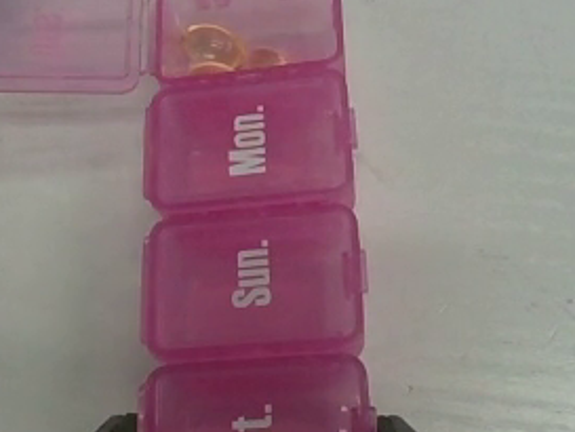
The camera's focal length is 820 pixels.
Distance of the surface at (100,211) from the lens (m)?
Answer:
About 0.181 meters.
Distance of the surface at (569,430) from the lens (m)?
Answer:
About 0.147 meters.
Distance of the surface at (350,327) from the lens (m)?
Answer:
About 0.138 meters.
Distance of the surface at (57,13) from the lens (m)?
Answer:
About 0.204 meters.
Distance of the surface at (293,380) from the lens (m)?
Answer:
About 0.135 meters.
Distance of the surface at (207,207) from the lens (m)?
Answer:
About 0.153 meters.
